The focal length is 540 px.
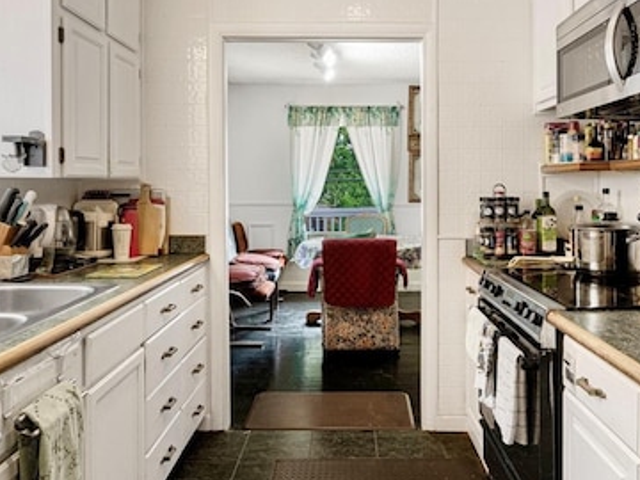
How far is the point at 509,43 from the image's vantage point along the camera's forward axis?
279 cm

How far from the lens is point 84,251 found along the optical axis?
2.65 meters

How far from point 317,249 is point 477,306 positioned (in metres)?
3.55

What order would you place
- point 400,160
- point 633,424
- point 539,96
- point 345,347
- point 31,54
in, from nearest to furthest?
point 633,424, point 31,54, point 539,96, point 345,347, point 400,160

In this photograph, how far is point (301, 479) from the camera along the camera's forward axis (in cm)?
251

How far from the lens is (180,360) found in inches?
99.4

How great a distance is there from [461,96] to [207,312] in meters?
1.78

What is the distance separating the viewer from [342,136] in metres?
6.52

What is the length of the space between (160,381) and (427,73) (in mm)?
1971

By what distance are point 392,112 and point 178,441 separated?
15.9ft

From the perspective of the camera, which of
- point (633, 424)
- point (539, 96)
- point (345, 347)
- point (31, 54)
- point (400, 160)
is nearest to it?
point (633, 424)

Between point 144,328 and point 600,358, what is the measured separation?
1516 mm

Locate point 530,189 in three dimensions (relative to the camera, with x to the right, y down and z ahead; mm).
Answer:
(1152, -279, 2881)

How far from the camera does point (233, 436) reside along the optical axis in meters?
2.95

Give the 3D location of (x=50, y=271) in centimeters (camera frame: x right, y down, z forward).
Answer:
(-106, 12, 223)

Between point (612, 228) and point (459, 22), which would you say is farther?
point (459, 22)

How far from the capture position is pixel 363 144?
6.46 metres

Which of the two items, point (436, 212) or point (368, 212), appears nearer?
point (436, 212)

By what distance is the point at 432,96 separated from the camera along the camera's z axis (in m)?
2.82

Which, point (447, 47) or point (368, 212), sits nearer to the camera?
point (447, 47)

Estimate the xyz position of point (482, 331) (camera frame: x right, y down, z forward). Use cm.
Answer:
(66, 36, 218)

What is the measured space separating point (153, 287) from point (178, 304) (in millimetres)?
370

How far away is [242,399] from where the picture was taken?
3425 mm
